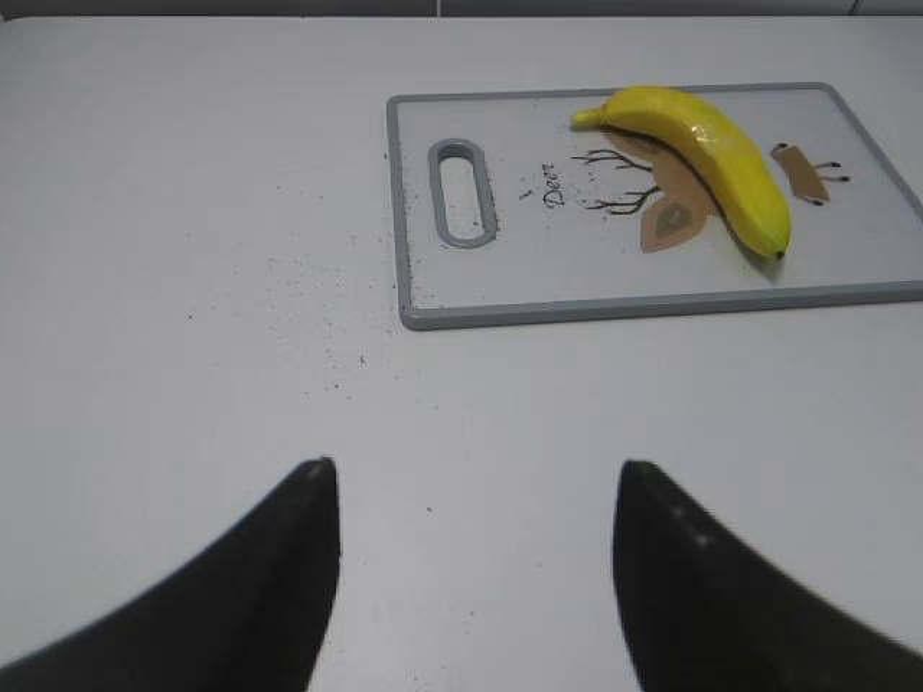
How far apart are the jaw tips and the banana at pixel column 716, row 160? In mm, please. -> 406 millimetres
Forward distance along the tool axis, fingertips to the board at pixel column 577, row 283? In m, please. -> 0.318 metres
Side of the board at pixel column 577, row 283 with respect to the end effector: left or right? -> right
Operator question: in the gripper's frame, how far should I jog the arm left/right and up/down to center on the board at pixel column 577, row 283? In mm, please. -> right: 65 millimetres, down: 56 millimetres
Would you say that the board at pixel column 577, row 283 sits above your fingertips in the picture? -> yes
